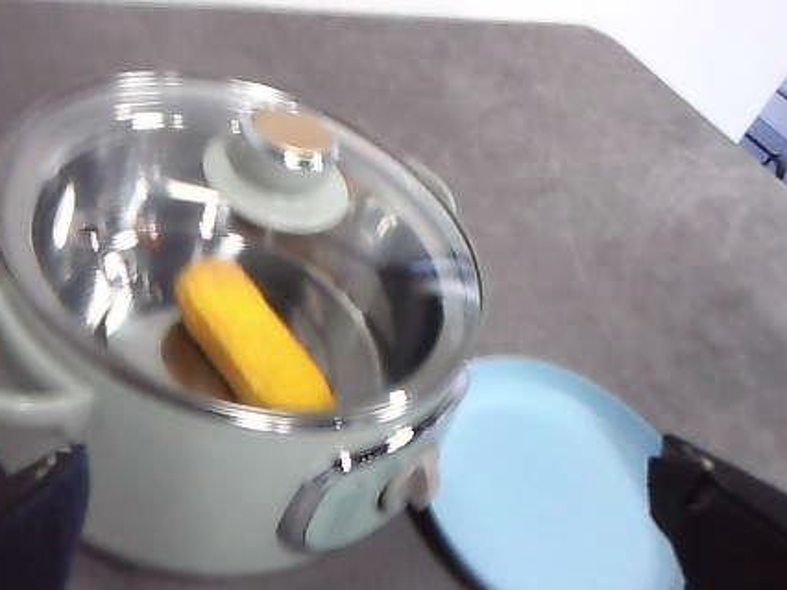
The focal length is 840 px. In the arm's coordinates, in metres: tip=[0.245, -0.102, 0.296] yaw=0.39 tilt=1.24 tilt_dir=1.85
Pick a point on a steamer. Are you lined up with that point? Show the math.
Steamer: pixel (174, 483)
Where the gripper would land, going straight down: below the image
Gap right in the image ≈ -0.023 m
Gap up in the image ≈ 0.131 m
Image right, in the arm's axes = (cos(yaw), sin(yaw)) = (cos(0.39), sin(0.39)) = (0.925, 0.380)
Image up, in the arm's axes = (-sin(yaw), cos(yaw)) = (-0.380, 0.925)
Move = gap right × image right + gap up × image up = -0.023 × (0.925, 0.380) + 0.131 × (-0.380, 0.925) = (-0.071, 0.112) m
Target = tip + move = (0.245, -0.102) + (-0.071, 0.112) = (0.174, 0.010) m
Length of the move = √((-0.071)² + 0.112²) = 0.133 m
Lined up (within 0.02 m)? 0.133 ≥ 0.02, so no
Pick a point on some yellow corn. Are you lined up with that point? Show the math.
Yellow corn: pixel (252, 335)
Where the gripper would land, going straight down: below the image
Gap right in the image ≈ -0.001 m
Gap up in the image ≈ 0.238 m
Image right, in the arm's axes = (cos(yaw), sin(yaw)) = (cos(0.39), sin(0.39)) = (0.925, 0.380)
Image up, in the arm's axes = (-sin(yaw), cos(yaw)) = (-0.380, 0.925)
Move = gap right × image right + gap up × image up = -0.001 × (0.925, 0.380) + 0.238 × (-0.380, 0.925) = (-0.091, 0.220) m
Target = tip + move = (0.245, -0.102) + (-0.091, 0.220) = (0.154, 0.118) m
Length of the move = √((-0.091)² + 0.220²) = 0.238 m
Lined up (within 0.02 m)? 0.238 ≥ 0.02, so no
